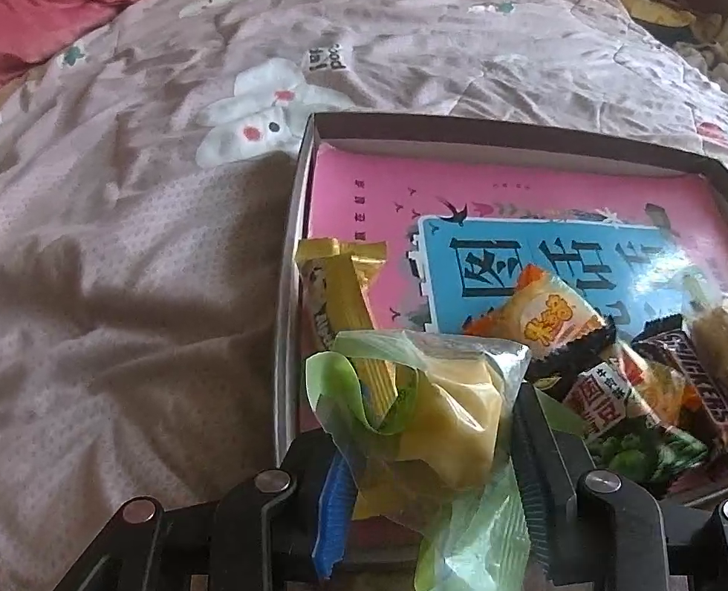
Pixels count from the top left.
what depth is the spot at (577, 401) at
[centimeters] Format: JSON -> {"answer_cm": 13.4}
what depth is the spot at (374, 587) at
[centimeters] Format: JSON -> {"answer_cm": 12.3}
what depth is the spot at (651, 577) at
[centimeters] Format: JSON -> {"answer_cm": 4.5}
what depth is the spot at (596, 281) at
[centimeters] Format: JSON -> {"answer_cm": 21.7}
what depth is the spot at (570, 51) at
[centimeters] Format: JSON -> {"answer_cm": 48.4}
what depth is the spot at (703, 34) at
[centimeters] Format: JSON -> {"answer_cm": 115.3}
